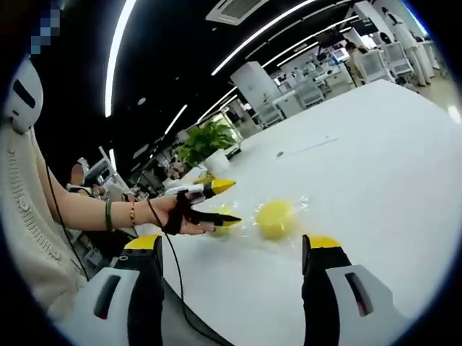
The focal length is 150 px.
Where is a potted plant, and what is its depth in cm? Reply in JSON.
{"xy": [206, 143], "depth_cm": 86.4}
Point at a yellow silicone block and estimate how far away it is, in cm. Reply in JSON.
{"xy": [276, 221], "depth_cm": 25.8}
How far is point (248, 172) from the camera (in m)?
0.664
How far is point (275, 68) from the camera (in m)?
5.042
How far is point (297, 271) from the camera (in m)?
0.182
